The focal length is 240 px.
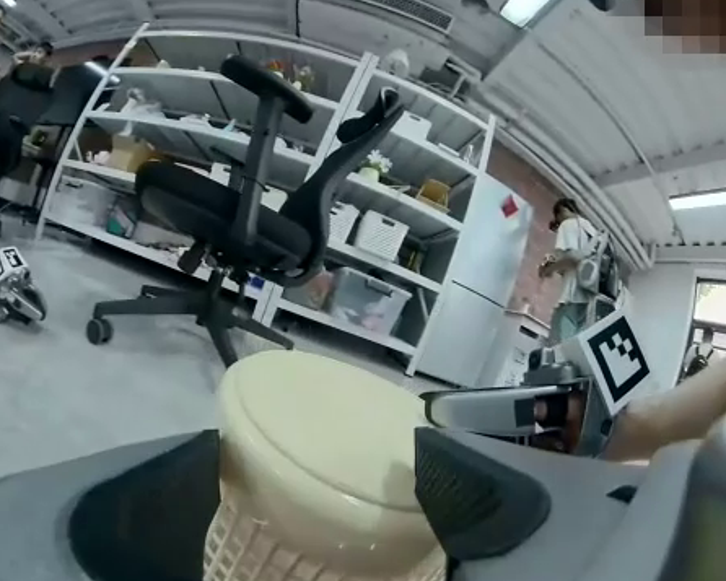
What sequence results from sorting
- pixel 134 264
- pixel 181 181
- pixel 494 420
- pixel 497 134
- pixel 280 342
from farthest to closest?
pixel 497 134 > pixel 134 264 > pixel 280 342 > pixel 181 181 > pixel 494 420

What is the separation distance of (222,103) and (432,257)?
6.811 feet

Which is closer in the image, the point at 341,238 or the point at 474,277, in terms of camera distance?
the point at 341,238

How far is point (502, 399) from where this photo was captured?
0.157 m

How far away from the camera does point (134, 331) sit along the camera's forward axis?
547mm

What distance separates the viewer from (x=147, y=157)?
47.28 inches

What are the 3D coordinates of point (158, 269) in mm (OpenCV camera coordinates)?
(-1565, -194, 1513)

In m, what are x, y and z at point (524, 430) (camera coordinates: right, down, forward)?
(0.120, 0.097, 0.149)

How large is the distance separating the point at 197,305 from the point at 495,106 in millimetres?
2907

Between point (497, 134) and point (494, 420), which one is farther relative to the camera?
point (497, 134)

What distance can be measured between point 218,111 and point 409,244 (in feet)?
6.517

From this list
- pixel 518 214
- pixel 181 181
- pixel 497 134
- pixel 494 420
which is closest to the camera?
pixel 494 420

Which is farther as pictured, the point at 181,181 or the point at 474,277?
the point at 474,277

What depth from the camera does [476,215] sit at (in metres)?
1.668

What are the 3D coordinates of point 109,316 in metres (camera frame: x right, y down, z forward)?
(-0.801, 0.070, 0.537)

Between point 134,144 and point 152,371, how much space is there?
1713mm

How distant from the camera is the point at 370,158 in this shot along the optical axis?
1.405 metres

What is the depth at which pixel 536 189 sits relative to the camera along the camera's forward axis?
2.594 m

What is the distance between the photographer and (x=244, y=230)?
1.616 ft

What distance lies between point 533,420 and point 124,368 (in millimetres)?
696

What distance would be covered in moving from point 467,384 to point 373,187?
1.516m

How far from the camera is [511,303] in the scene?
251.2cm

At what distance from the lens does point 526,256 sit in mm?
2553
